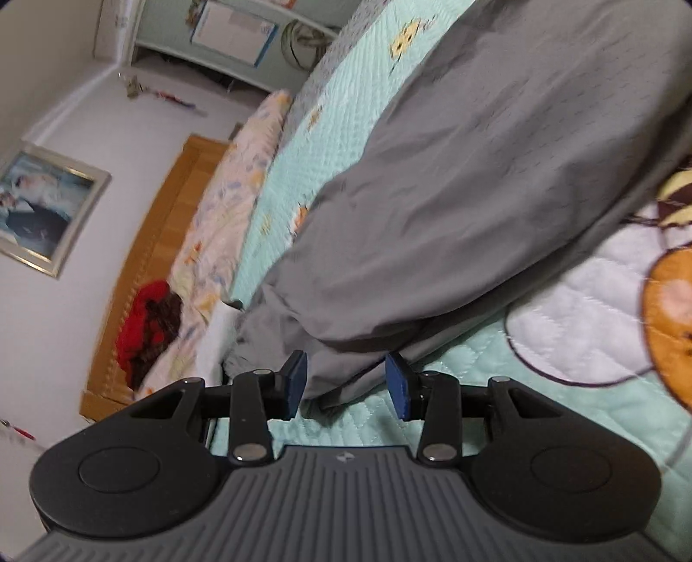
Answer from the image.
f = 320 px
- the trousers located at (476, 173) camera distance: 151 millimetres.
